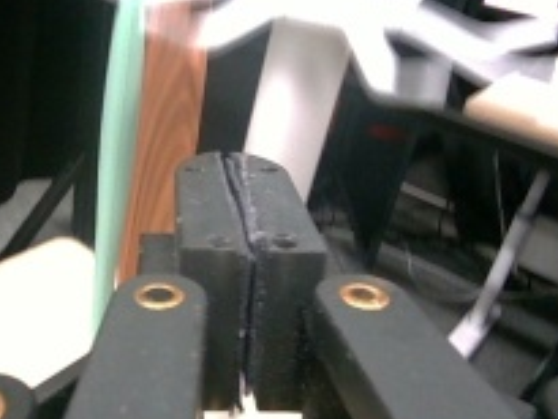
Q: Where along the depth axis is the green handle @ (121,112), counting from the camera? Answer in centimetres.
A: 12.6 cm
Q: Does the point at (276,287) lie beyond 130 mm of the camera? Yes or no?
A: no
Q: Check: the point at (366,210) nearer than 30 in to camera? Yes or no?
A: no
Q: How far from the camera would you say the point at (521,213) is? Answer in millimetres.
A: 1631 mm
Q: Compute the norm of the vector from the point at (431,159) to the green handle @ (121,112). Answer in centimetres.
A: 227.3 cm
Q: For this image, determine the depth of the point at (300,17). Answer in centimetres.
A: 12.8 cm
